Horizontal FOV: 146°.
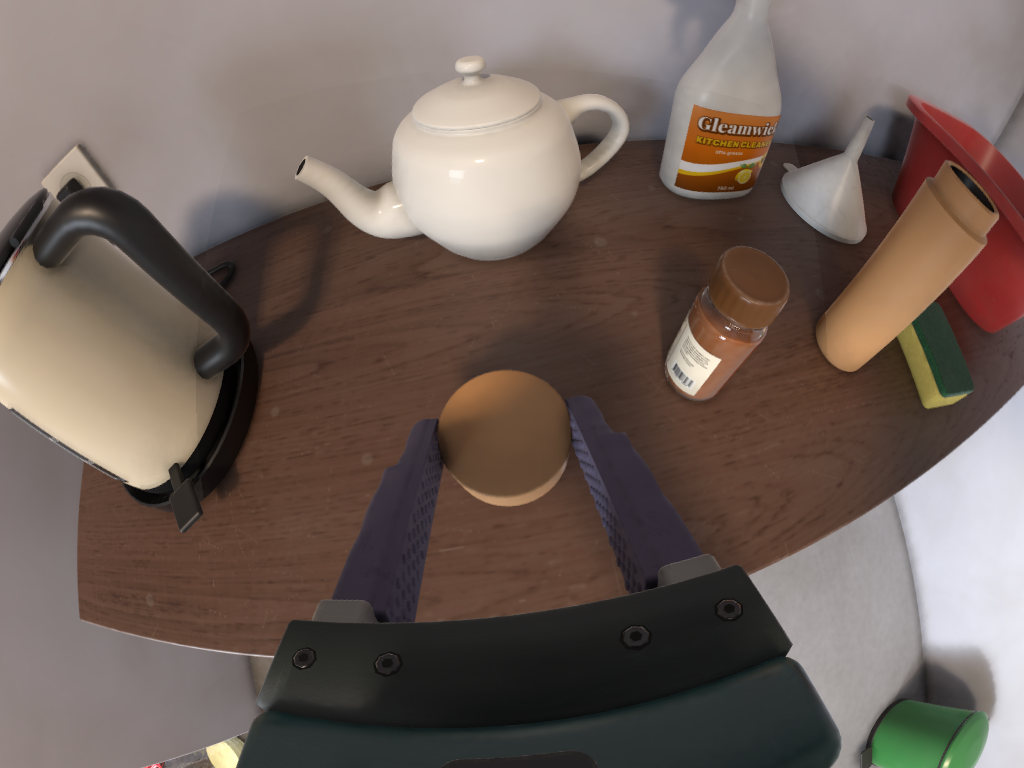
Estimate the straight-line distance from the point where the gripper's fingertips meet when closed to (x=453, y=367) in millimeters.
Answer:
110

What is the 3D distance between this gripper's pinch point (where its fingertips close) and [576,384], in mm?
100

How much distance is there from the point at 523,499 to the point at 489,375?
0.052 m

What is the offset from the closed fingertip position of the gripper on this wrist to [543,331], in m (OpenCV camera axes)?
(0.025, -0.054, 0.107)

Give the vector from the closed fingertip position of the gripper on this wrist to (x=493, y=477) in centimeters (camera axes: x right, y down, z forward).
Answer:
(-0.4, 1.7, -2.1)

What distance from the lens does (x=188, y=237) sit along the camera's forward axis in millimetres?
344

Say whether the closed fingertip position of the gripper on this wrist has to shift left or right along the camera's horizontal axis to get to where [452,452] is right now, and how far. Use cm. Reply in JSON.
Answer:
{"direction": "left", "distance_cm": 2.0}

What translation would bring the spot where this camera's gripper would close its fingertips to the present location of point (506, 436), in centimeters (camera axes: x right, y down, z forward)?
(0.1, 0.3, -1.4)

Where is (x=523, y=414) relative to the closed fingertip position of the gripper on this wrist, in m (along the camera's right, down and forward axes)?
(0.008, -0.006, -0.011)

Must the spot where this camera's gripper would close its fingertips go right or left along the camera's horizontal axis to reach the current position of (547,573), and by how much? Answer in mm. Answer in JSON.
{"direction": "right", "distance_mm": 23}

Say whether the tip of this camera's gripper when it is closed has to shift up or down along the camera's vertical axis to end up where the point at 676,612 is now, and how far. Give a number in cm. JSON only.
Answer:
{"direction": "down", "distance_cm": 1.7}

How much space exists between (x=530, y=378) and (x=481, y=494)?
5.0cm

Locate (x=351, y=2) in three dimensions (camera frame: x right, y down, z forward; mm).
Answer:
(-127, -303, 198)

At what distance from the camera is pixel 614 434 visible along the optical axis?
5.00 inches

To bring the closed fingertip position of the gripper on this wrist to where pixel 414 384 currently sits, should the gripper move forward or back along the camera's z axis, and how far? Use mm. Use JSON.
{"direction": "forward", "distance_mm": 97}

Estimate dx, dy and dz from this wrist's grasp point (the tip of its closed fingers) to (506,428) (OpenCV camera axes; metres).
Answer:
(0.001, 0.000, -0.013)

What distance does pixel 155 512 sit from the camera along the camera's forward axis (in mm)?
233

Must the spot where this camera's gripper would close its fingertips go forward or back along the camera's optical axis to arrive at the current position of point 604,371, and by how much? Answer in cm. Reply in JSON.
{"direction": "forward", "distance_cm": 9.0}

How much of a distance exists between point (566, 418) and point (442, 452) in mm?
50

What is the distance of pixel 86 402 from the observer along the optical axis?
0.451 feet
